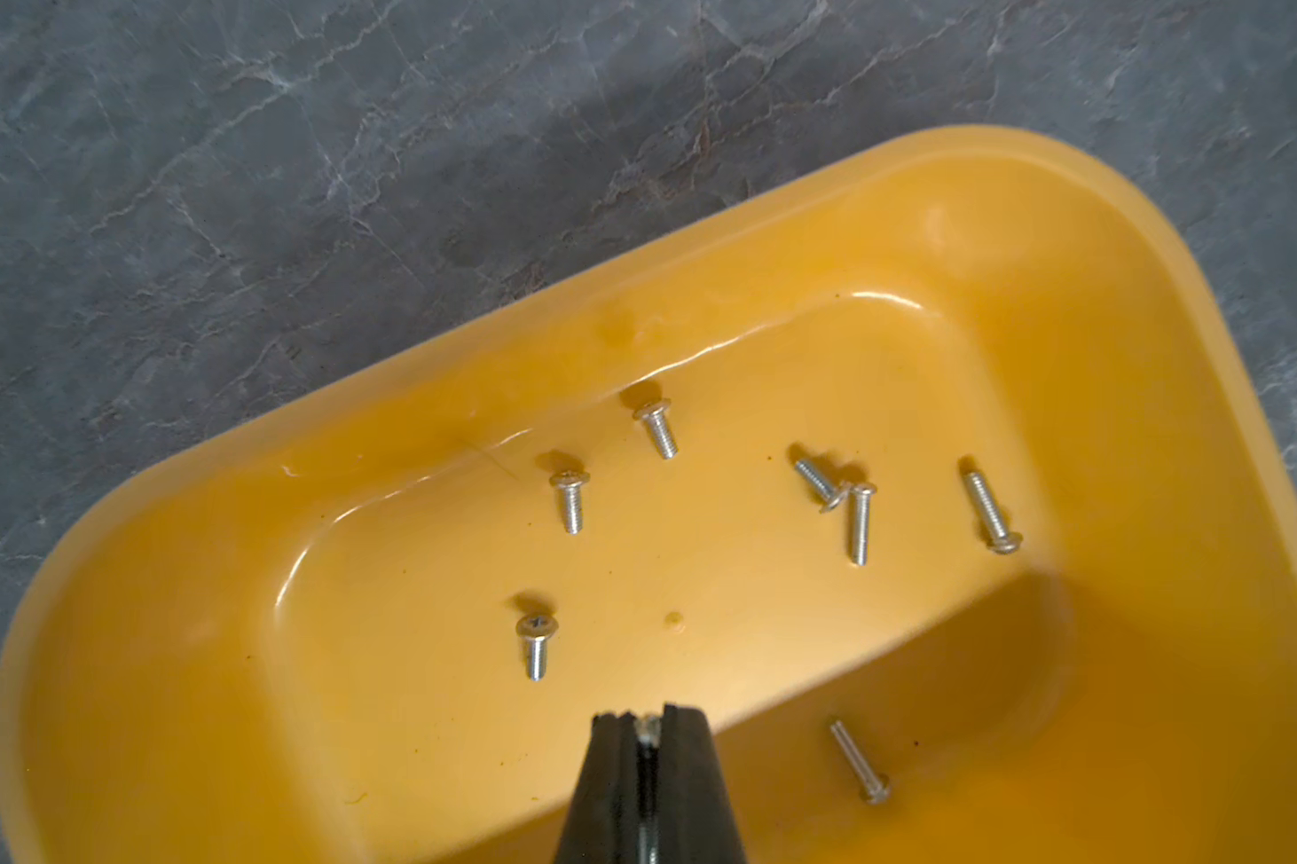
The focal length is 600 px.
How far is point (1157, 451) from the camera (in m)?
0.142
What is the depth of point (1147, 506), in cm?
15.0
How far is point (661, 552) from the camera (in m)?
0.170
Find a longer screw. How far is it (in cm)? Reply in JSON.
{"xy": [536, 628], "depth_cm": 16.5}
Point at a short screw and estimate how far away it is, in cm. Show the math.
Position in the image: (1002, 539)
Edge pixels: (964, 476), (1012, 552)
Apparent size = √((1012 - 964)² + (552 - 476)²) = 90 px
True size ≈ 2.5 cm
Distance from the camera = focal length × true size / apparent size = 600 × 2.5 / 90 = 16.7 cm
